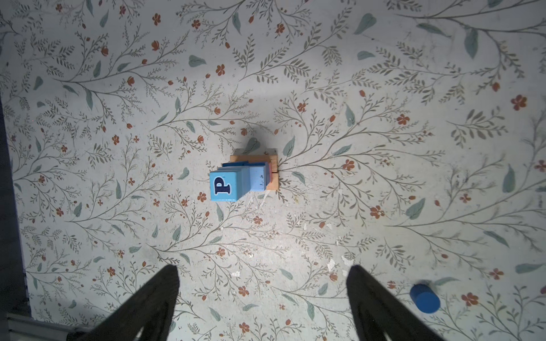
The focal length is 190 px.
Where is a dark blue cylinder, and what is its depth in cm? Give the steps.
Pixel: (423, 296)
Opposite edges: (416, 306), (432, 291)
Apparent span = √((432 - 416)² + (306 - 291)²) = 22 px
True span ≈ 2.9 cm
Depth = focal length · true span / apparent span = 190 · 2.9 / 22 = 25.0 cm
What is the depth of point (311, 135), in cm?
29.0
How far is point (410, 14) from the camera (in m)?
0.252
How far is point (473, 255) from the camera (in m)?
0.260
